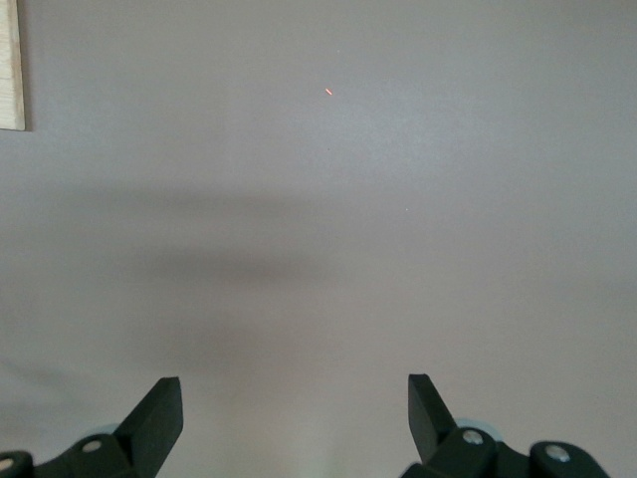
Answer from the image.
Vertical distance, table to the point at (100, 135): 0.0 inches.
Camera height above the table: 21.5 inches.
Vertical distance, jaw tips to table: 15.7 inches.
